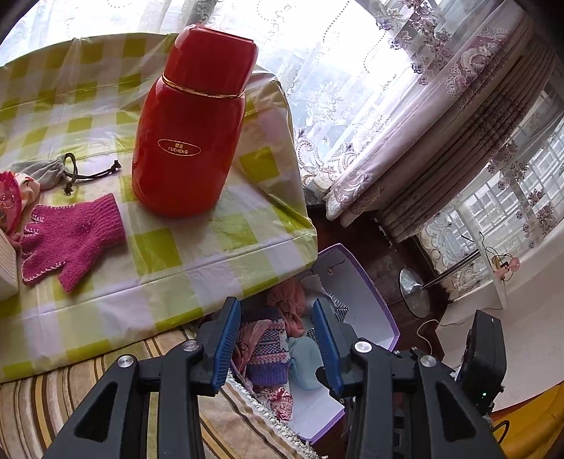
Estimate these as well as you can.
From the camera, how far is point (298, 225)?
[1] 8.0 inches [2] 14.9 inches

[2]

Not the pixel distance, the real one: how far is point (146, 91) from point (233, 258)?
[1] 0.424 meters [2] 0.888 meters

[1]

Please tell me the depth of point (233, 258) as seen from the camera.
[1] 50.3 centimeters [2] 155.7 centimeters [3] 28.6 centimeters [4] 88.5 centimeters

[3]

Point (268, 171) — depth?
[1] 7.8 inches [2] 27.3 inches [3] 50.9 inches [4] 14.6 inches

[4]

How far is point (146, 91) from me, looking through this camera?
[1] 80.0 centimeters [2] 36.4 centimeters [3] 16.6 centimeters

[2]

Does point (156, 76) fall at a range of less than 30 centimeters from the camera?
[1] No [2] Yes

[1]

